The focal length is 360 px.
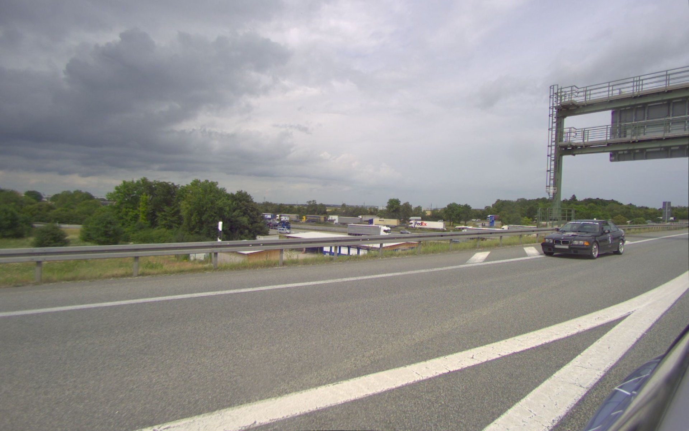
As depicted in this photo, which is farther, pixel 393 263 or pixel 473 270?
pixel 393 263

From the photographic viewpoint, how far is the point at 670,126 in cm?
2293

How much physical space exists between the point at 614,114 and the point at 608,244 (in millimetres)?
17739

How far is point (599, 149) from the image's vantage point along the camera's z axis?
83.3ft

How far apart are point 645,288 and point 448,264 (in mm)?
4460

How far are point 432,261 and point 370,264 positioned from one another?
2.16 meters

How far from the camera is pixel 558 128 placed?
2624cm

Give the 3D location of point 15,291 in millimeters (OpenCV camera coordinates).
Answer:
(-6435, 1537, 7074)

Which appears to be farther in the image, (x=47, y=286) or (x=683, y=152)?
(x=683, y=152)

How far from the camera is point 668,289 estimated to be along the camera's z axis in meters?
7.01

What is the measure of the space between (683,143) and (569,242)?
58.3ft

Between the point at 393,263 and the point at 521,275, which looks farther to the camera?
the point at 393,263

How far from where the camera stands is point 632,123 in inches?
973

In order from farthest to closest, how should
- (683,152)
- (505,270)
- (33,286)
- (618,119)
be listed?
(618,119) → (683,152) → (505,270) → (33,286)

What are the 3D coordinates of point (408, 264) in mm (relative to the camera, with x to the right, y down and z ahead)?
(2022, 1515, 10490)

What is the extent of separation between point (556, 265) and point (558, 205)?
19830 millimetres

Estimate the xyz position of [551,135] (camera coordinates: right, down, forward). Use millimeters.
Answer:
(15820, -5436, 26702)

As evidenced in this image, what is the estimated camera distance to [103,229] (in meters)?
76.8

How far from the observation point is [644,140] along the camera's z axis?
23.4 metres

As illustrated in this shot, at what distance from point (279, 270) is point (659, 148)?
27.4 m

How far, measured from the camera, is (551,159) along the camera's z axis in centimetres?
2673

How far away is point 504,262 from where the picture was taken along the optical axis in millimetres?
11052

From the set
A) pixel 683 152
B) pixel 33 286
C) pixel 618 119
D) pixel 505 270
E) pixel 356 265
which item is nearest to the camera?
pixel 33 286
